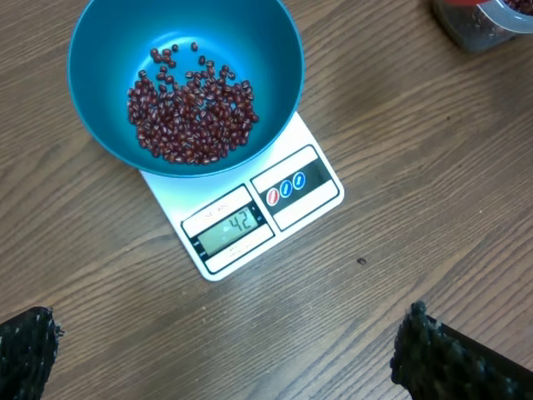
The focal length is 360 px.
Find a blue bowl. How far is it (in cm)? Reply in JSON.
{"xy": [244, 33], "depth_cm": 30.7}
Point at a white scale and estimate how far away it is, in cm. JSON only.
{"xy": [237, 210], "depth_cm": 32.3}
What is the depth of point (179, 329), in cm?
32.4
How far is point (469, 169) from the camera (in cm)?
36.2
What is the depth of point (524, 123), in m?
0.373
